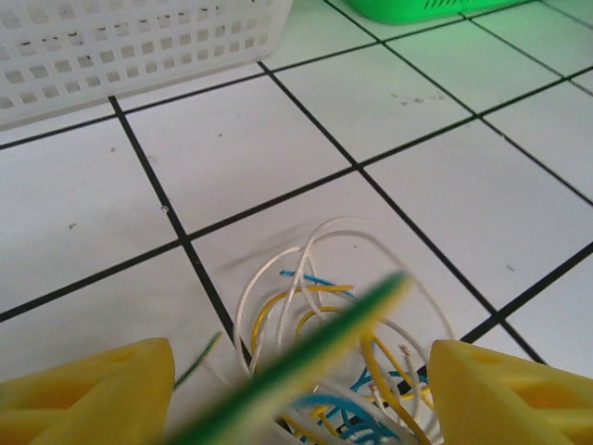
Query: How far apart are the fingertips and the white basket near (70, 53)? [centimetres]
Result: About 17.8 cm straight-line.
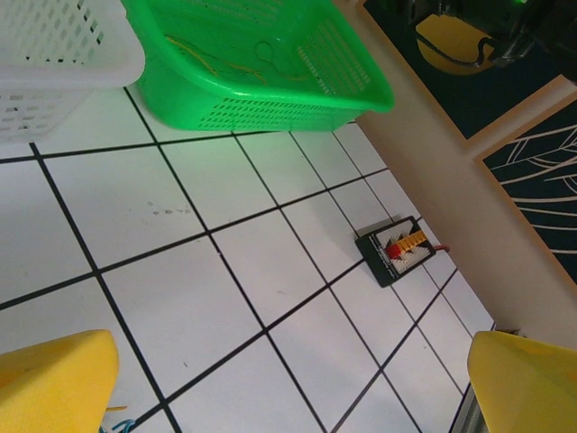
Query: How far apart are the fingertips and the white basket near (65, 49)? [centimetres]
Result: About 27.8 cm straight-line.
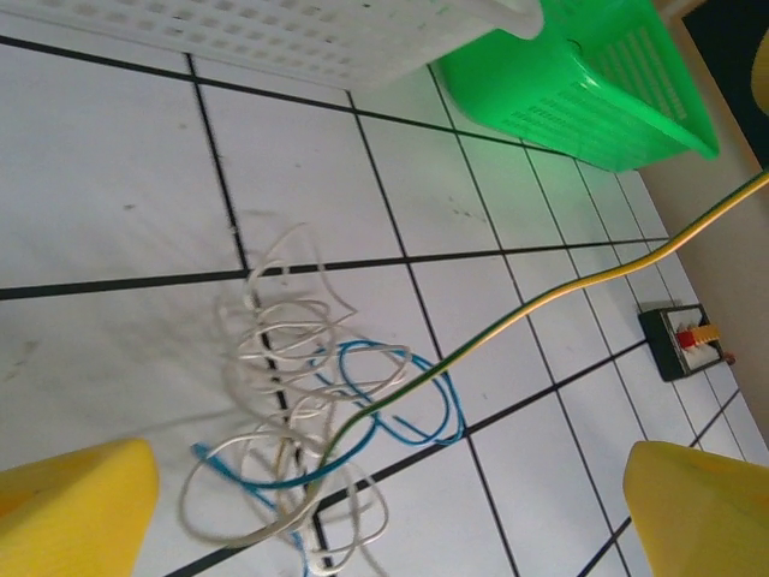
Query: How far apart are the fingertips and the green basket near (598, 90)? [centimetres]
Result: About 30.6 cm straight-line.
